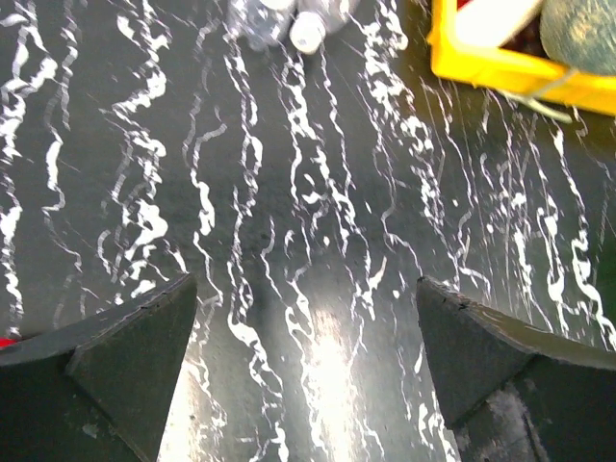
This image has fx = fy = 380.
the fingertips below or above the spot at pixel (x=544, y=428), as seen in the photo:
Above
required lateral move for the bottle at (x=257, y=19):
Left
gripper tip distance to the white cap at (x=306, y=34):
32.7 cm
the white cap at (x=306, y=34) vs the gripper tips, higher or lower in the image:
Higher
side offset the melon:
24.4 cm right
